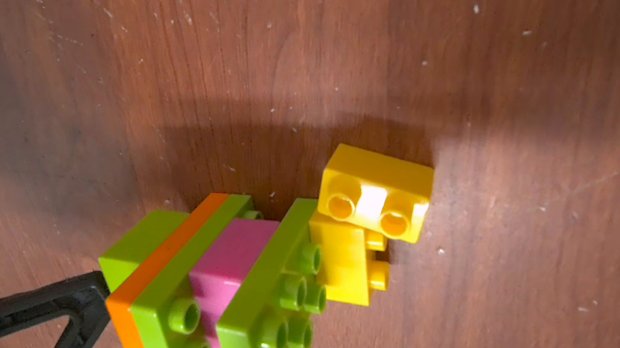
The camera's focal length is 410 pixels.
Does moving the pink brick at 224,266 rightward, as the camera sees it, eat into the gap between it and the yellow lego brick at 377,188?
yes

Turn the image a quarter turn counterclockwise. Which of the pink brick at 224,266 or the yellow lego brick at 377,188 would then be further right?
the pink brick

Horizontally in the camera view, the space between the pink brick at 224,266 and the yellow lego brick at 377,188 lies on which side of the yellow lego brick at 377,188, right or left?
left

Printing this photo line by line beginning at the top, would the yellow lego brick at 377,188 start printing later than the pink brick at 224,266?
no

